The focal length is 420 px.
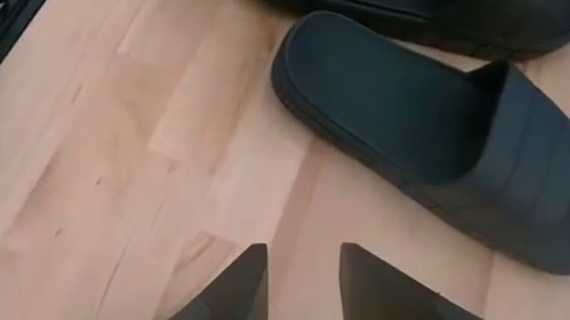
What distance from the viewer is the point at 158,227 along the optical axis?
23.8 centimetres

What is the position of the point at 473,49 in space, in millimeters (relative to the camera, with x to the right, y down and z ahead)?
(137, -81, 314)

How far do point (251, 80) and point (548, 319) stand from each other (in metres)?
0.246

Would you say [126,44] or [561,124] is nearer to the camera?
[561,124]

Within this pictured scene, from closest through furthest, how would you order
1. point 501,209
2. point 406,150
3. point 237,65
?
point 501,209
point 406,150
point 237,65

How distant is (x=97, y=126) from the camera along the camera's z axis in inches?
10.01

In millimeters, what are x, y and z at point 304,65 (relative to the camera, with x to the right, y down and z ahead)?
(11, -57, 259)

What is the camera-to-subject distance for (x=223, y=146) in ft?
0.866

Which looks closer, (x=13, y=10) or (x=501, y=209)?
(x=501, y=209)

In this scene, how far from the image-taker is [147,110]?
26.4 centimetres

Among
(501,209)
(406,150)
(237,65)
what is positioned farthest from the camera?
(237,65)

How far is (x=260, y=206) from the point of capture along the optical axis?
254 mm

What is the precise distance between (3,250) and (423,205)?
0.819 feet

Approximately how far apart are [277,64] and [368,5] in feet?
0.256

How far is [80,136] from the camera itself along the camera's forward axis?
0.821ft

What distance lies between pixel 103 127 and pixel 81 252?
7.7 centimetres

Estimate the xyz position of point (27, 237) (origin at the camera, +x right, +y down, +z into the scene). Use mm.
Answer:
(-143, 43, 224)

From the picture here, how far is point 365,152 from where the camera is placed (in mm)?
259

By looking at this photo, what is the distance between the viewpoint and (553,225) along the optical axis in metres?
0.234

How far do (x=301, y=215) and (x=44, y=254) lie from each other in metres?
0.148

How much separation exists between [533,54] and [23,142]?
35.6 centimetres

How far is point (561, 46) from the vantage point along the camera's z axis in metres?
0.321
